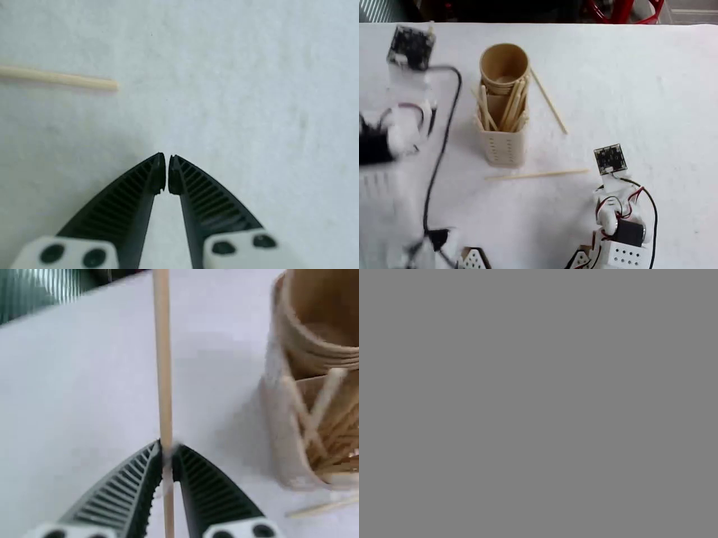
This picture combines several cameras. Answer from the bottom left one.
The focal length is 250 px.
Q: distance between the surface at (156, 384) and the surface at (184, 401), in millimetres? About 46 mm, straight-line.
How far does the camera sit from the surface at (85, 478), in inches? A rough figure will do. The camera is 13 in from the surface at (85, 478).
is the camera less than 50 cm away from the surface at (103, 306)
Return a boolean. True
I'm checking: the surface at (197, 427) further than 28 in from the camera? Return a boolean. False
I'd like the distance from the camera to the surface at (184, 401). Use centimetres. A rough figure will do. I'd say 33 cm.
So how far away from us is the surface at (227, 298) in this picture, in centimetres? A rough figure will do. That's 35 cm.
